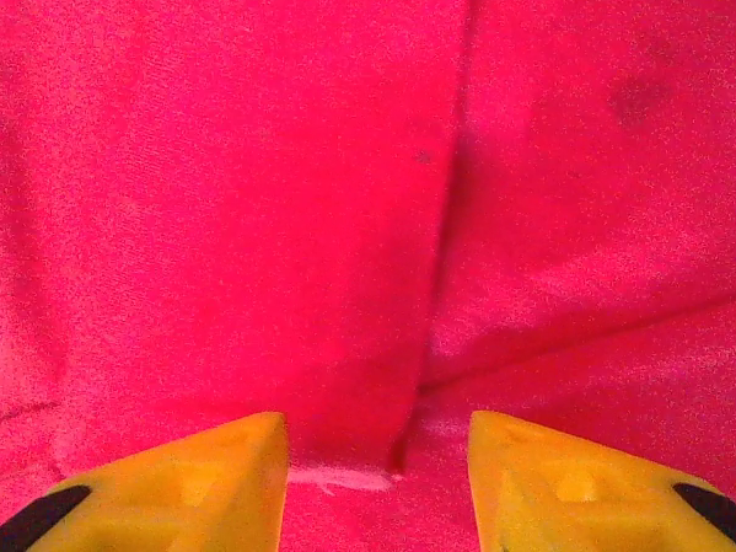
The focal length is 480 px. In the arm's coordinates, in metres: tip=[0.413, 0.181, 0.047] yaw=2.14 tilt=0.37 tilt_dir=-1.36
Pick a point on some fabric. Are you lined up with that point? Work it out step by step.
Fabric: pixel (285, 185)
Spot straight below the gripper: (405, 383)
Offset right in the picture ≈ -0.029 m
Offset up in the picture ≈ 0.044 m
Picture right, in the arm's axes = (cos(yaw), sin(yaw)) = (cos(2.14), sin(2.14)) = (-0.539, 0.842)
Picture up, in the arm's axes = (-sin(yaw), cos(yaw)) = (-0.842, -0.539)
Move = offset right × picture right + offset up × picture up = -0.029 × (-0.539, 0.842) + 0.044 × (-0.842, -0.539) = (-0.021, -0.048) m
Goal = tip + move = (0.413, 0.181) + (-0.021, -0.048) = (0.392, 0.133) m
Distance to move = √((-0.021)² + (-0.048)²) = 0.052 m
Lined up (within 0.02 m)? 0.052 ≥ 0.02, so no
